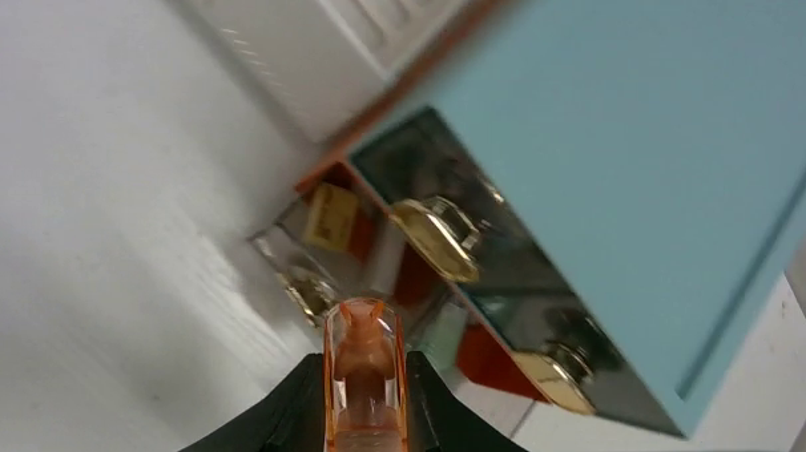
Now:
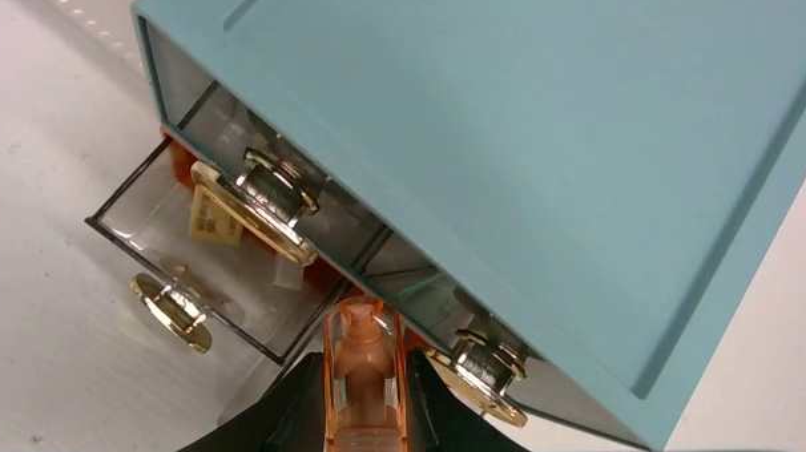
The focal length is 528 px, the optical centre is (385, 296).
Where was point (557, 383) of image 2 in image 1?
[627, 385]
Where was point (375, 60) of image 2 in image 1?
[557, 152]
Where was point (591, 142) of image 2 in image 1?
[669, 221]
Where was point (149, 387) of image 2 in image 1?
[253, 362]
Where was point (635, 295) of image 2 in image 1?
[684, 329]
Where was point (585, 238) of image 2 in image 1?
[660, 287]
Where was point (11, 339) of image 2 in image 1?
[148, 308]
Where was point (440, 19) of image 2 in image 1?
[595, 128]
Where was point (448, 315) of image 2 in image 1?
[549, 329]
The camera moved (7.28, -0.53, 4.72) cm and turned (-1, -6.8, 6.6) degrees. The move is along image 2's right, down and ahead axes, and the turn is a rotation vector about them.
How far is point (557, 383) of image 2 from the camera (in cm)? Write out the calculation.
In image 1: (627, 385)
Lens distortion: small
Corrected for the turn = (627, 385) rotated by (1, 6.8, -6.6) degrees = (716, 347)
Parallax in x = 716 − 557 = 159 px
Pixels from centre = 716 − 385 = 331 px
Depth = (focal length × move right − pixels from centre × move ahead) / parallax = (528 × 7.28 − 331 × 4.72) / 159 = (3843.84 − 1562.32) / 159 = 2281.52 / 159 = 14.3 cm
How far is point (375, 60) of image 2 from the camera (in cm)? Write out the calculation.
In image 1: (557, 152)
Lens distortion: small
Corrected for the turn = (557, 152) rotated by (1, 6.8, -6.6) degrees = (611, 112)
Parallax in x = 611 − 375 = 236 px
Pixels from centre = 611 − 385 = 226 px
Depth = (focal length × move right − pixels from centre × move ahead) / parallax = (528 × 7.28 − 226 × 4.72) / 236 = (3843.84 − 1066.72) / 236 = 2777.12 / 236 = 11.8 cm
